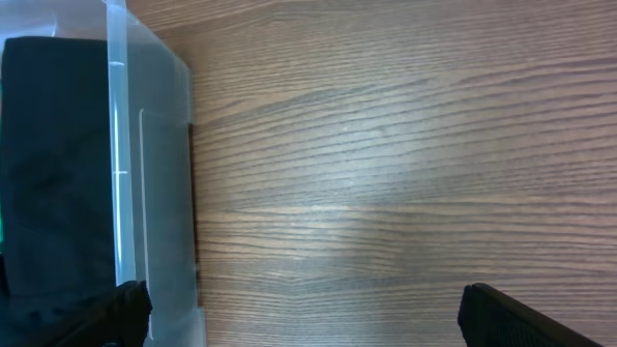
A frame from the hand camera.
**Question:** Depth of the spot at pixel (556, 304) from the viewer? I need it in centimetres.
**Answer:** It's about 30.5 centimeters away.

**Question:** Depth of the spot at pixel (420, 211) from the viewer? I need it in centimetres.
**Answer:** It's about 33.0 centimeters away.

**Question:** Depth of the spot at pixel (270, 71) from the viewer? I need it in centimetres.
**Answer:** It's about 36.4 centimeters away.

**Question:** Depth of the spot at pixel (286, 212) from the viewer? I need it in centimetres.
**Answer:** It's about 35.5 centimeters away.

**Question:** Depth of the spot at pixel (350, 163) from the viewer? I need it in centimetres.
**Answer:** It's about 34.4 centimeters away.

